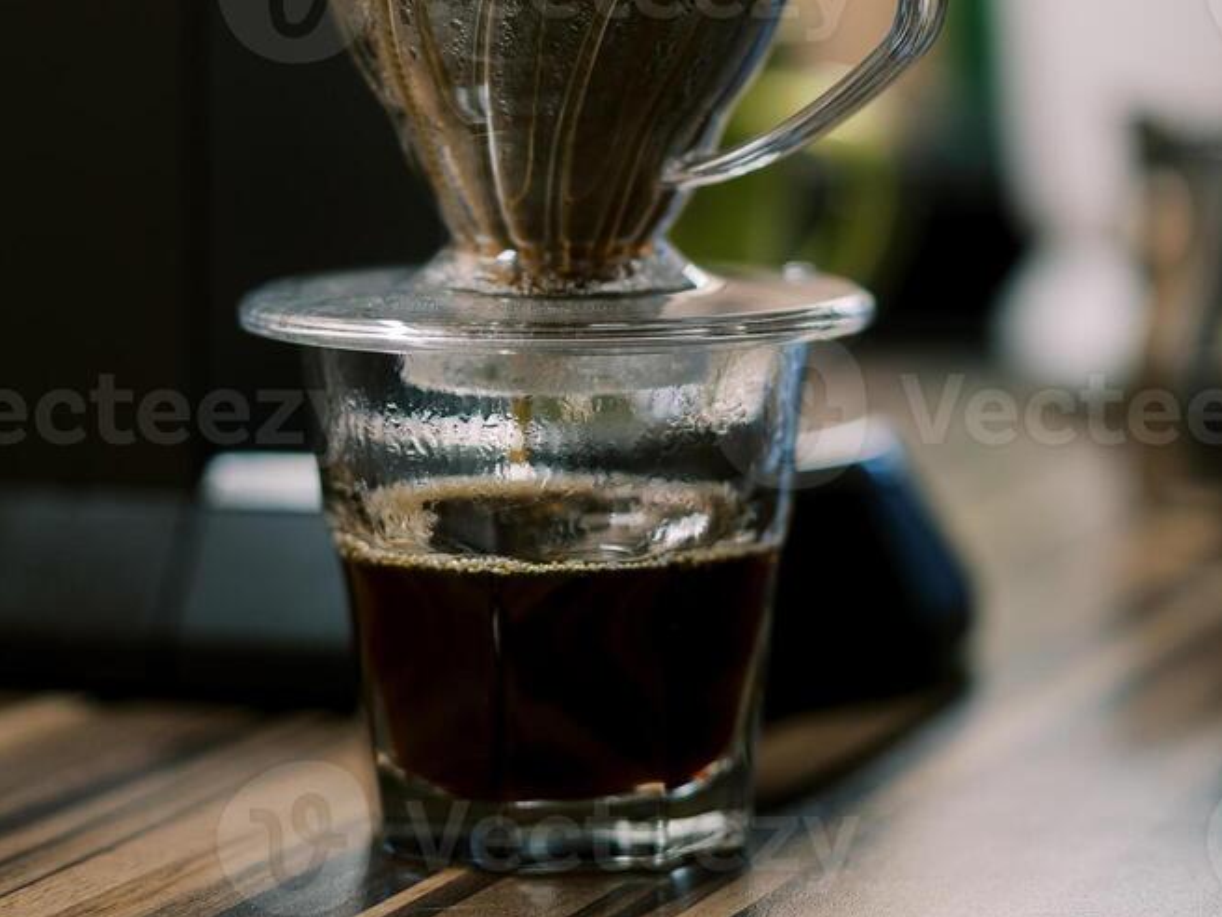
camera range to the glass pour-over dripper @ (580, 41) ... 72.9 cm
